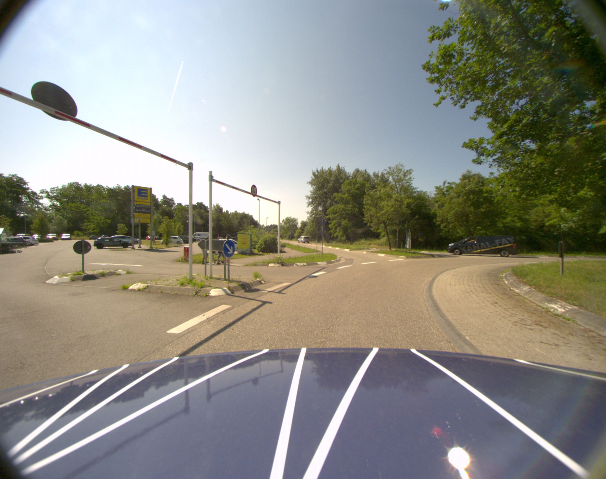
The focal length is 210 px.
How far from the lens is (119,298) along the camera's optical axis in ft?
20.5

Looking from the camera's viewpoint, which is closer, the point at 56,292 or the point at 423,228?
the point at 56,292

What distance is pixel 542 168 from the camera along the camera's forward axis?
3.91 m

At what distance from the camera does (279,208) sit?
13415 mm

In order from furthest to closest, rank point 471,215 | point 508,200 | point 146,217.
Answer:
point 146,217, point 471,215, point 508,200

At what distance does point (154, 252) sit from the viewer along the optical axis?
2391cm

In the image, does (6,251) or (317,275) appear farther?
(6,251)

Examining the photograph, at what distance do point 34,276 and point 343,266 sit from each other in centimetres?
1529

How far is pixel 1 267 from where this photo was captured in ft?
45.1

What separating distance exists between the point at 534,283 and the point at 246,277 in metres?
9.86

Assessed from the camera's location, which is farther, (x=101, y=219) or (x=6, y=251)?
(x=101, y=219)

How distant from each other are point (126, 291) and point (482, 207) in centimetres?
2815

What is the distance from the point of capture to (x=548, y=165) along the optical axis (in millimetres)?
4126

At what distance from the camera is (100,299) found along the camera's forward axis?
6095 millimetres

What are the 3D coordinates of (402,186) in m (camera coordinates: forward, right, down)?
(33.08, 15.29, -8.52)

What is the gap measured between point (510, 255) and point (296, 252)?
66.1 ft

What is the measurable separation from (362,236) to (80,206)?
100 m

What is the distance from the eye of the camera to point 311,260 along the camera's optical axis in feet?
53.1

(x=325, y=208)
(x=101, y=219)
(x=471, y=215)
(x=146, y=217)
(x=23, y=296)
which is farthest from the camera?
(x=101, y=219)

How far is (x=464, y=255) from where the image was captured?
19.8m

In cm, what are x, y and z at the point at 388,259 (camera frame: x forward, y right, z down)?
(1718, 685, 138)

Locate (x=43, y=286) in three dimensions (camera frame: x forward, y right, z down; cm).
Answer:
(792, -971, 167)

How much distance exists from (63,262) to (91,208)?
87.2 meters
